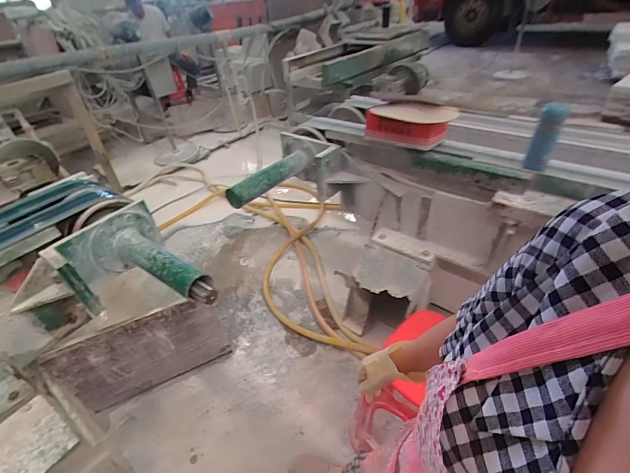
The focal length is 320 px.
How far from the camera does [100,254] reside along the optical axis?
3.512 ft

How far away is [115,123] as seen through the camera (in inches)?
93.31

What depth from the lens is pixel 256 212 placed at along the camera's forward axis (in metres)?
2.35

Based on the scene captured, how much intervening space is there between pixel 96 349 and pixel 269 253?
1.09m

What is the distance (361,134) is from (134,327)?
3.751 feet

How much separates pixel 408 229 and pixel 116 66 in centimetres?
196.1

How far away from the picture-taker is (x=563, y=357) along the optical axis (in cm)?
17.9

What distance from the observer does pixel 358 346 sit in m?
1.41

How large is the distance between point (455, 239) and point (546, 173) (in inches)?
13.76

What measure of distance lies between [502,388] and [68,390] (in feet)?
4.83

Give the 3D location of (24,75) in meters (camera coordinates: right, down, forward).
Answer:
(-1.564, -0.867, 1.725)

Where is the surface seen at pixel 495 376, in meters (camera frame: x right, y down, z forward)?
(0.119, 0.092, 0.211)

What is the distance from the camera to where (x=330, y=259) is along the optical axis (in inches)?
73.58

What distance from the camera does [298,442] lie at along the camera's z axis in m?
1.18

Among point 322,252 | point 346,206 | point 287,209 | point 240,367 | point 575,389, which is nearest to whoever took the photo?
point 575,389

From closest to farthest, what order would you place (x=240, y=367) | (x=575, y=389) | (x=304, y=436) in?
(x=575, y=389), (x=304, y=436), (x=240, y=367)

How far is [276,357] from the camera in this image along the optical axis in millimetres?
1435

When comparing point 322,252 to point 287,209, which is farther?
point 287,209

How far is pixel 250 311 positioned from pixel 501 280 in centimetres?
153.3

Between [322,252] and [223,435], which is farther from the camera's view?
[322,252]

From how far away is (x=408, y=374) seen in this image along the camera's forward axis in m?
0.55

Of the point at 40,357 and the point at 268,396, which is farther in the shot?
the point at 268,396

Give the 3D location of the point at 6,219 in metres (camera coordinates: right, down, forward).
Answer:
(-1.000, -0.054, 1.039)
